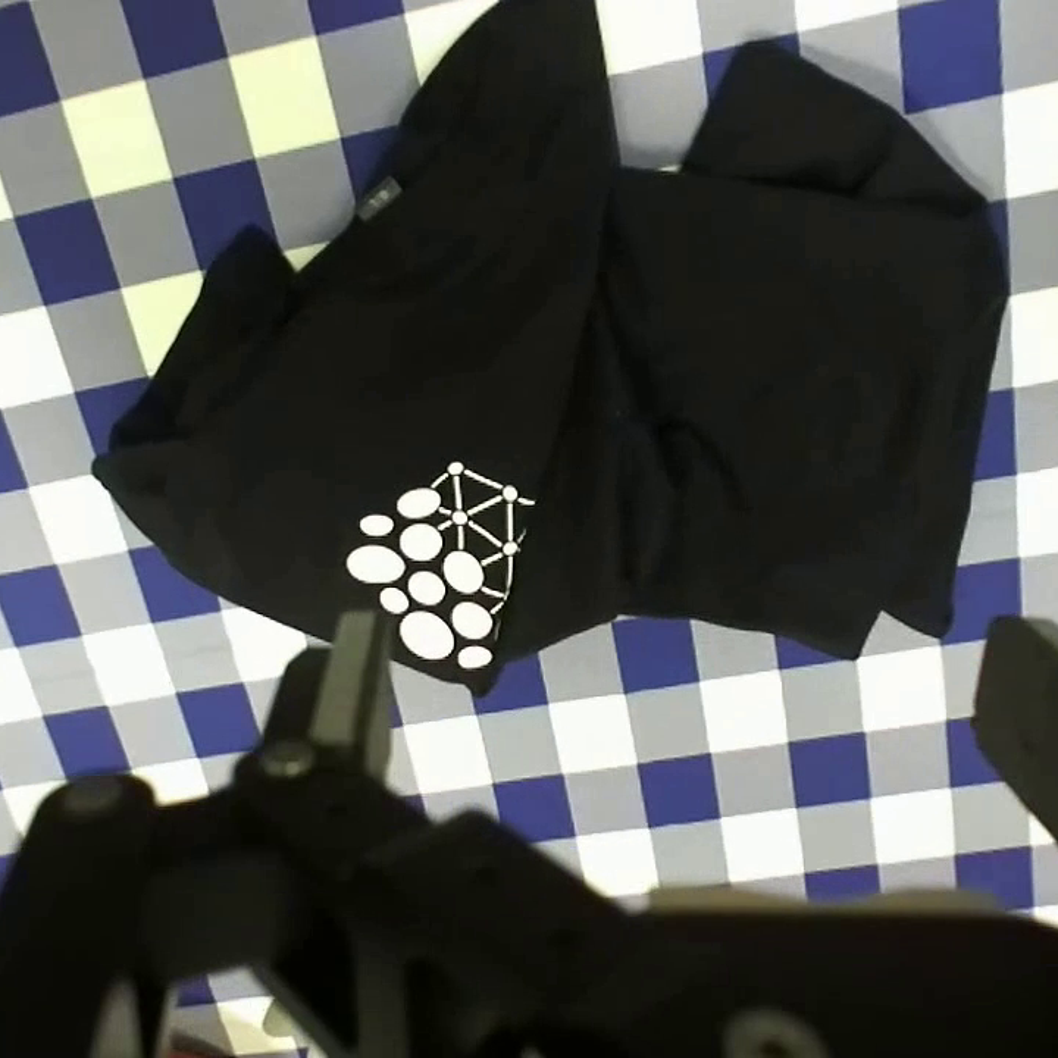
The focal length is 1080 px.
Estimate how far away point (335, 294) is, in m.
0.477
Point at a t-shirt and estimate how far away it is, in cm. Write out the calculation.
Location: (597, 398)
Endpoints: (209, 268), (974, 450)
Apparent size = sqrt((974 - 209)^2 + (450 - 268)^2) = 786 px
True size ≈ 37.2 cm
Distance from the camera = focal length * true size / apparent size = 1080 * 37.2 / 786 = 51.1 cm
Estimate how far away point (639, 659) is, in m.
0.576
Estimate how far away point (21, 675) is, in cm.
60.6
